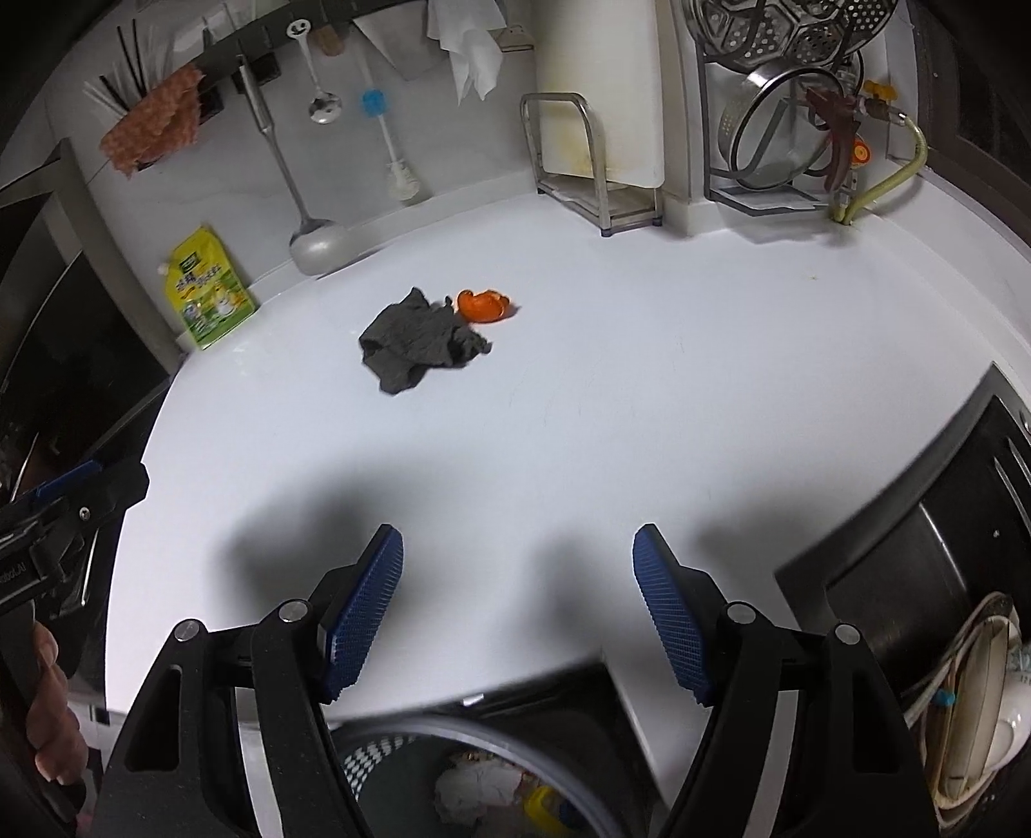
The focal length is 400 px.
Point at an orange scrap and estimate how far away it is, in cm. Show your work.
Location: (484, 306)
Edges: (456, 307), (512, 306)
Size in the image = sqrt((512 - 456)**2 + (307 - 306)**2) = 56 px
Physical size ~ 4.7 cm
Distance = focal length * physical size / size in the image = 400 * 4.7 / 56 = 33.6 cm
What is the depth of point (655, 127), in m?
0.24
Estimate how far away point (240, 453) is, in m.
0.30
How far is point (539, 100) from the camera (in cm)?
37.9
